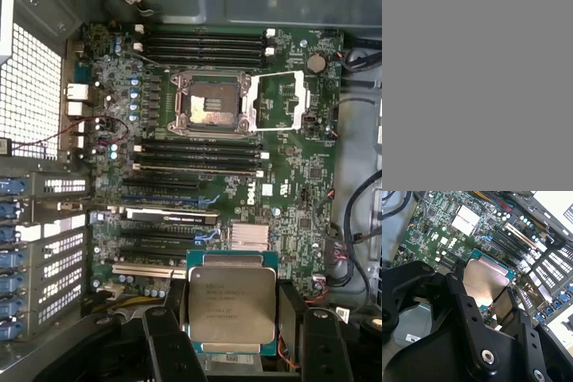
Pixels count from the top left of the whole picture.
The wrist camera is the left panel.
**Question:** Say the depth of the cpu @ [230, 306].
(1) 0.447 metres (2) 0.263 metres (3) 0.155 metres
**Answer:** 3

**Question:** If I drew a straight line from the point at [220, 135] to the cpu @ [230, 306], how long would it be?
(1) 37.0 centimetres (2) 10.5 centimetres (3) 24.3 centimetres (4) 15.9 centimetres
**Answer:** 3

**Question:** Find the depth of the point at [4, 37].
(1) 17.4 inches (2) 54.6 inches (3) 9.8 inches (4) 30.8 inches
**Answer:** 3

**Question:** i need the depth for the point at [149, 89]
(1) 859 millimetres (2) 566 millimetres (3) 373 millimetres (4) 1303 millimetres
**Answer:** 3

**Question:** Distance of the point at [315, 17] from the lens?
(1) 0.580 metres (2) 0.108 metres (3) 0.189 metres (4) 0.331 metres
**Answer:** 4

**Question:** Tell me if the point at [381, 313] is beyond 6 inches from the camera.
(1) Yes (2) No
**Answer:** 1

